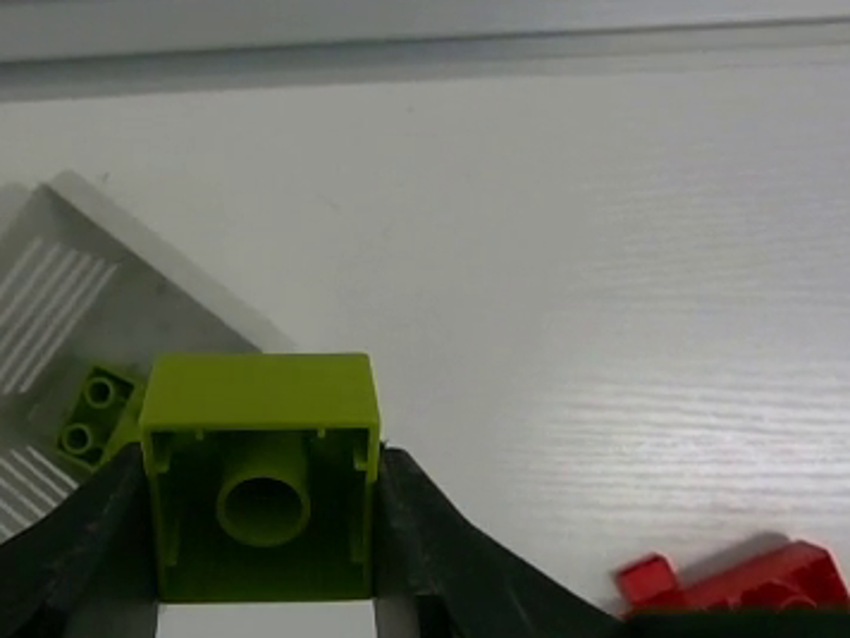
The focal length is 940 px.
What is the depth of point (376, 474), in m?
0.131
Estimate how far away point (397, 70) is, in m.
0.320
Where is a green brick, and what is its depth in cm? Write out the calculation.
Position in the image: (261, 443)
Endpoints: (260, 354), (260, 600)
Apparent size = 600 − 354 = 246 px
True size ≈ 3.7 cm
Depth = focal length × true size / apparent size = 940 × 3.7 / 246 = 14.1 cm
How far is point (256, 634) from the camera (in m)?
0.308
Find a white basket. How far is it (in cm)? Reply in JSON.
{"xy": [65, 287], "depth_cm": 26.7}
